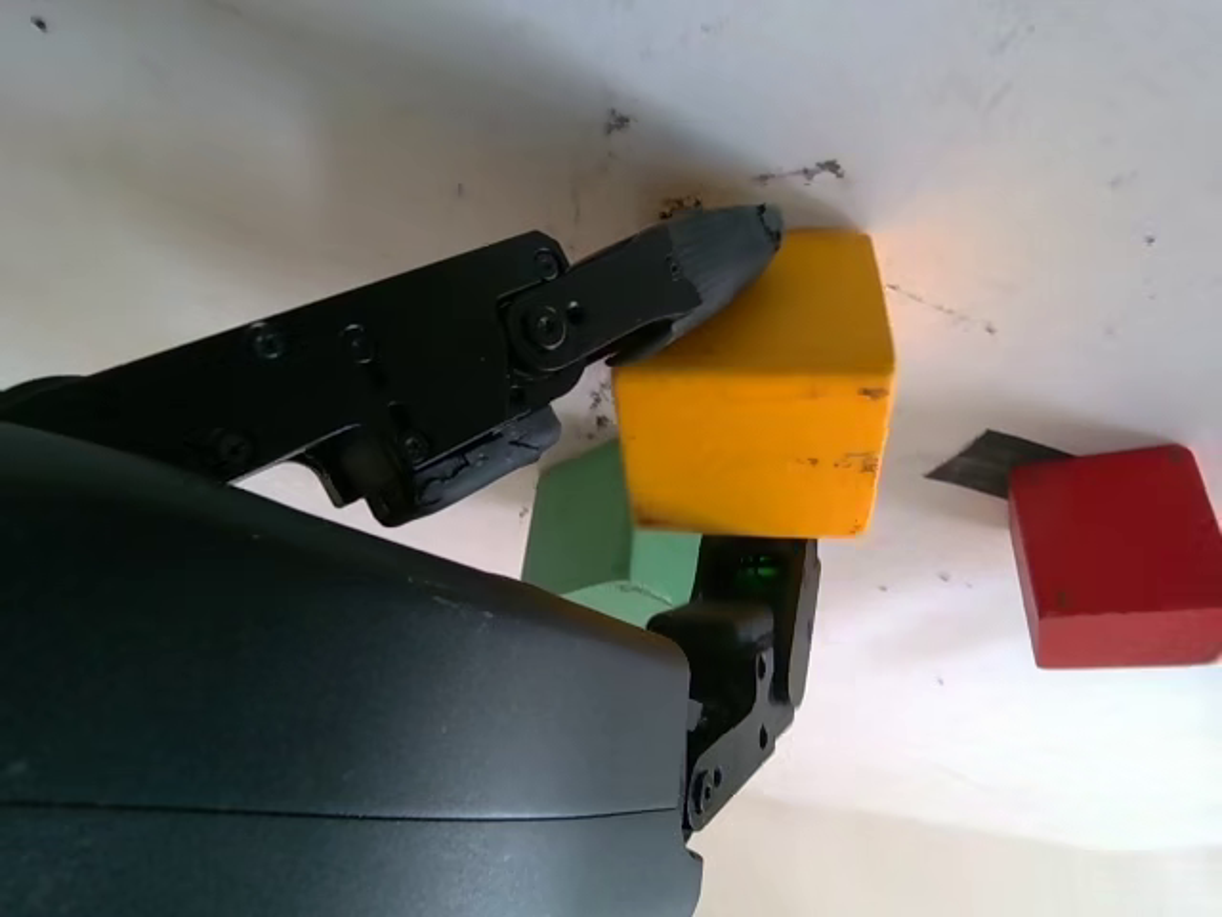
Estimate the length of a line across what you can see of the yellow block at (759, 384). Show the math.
True span ≈ 4.2 cm
Endpoints: (615, 384), (892, 384)
Span in pixels = 892 - 615 = 277 px
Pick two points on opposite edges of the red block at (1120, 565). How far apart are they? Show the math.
True span ≈ 5.8 cm
Endpoints: (1106, 456), (1134, 666)
Span in pixels = √((1134 - 1106)² + (666 - 456)²) = 212 px
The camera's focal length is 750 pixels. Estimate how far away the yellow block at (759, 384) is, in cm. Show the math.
Distance = focal length · true span / span in pixels = 750 · 4.2 / 277 = 11.4 cm
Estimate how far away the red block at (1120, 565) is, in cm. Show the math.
Distance = focal length · true span / span in pixels = 750 · 5.8 / 212 = 20.5 cm
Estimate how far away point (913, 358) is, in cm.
18.7
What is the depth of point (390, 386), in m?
0.083
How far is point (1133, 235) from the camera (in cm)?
15.3
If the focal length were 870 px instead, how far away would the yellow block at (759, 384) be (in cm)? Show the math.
Distance = focal length · true span / span in pixels = 870 · 4.2 / 277 = 13.2 cm
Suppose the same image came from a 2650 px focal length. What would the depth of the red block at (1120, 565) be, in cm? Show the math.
Distance = focal length · true span / span in pixels = 2650 · 5.8 / 212 = 72.5 cm
